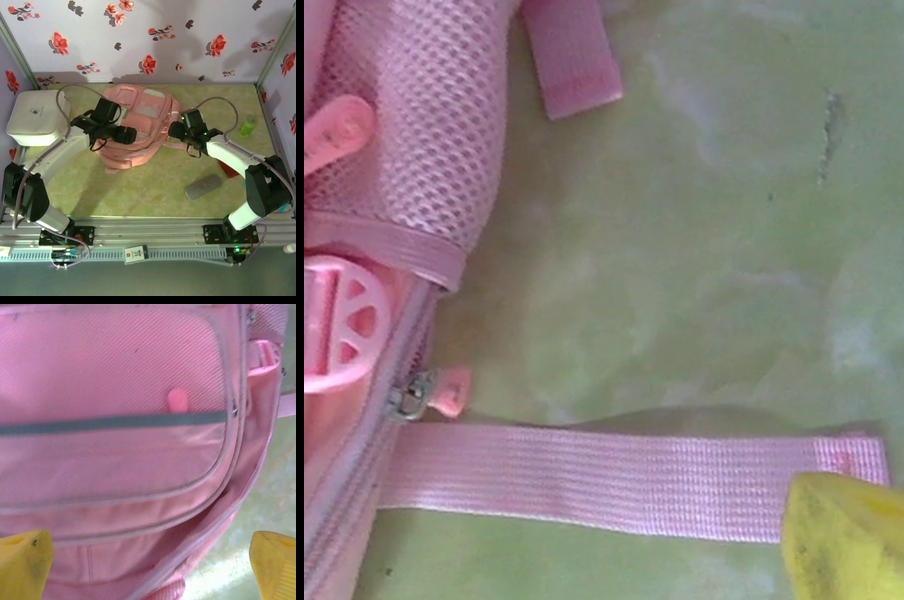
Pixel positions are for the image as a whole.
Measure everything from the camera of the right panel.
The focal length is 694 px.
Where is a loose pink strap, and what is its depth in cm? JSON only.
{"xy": [626, 479], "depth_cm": 19.1}
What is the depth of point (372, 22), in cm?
18.5
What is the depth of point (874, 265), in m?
0.18
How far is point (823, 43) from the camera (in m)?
0.20
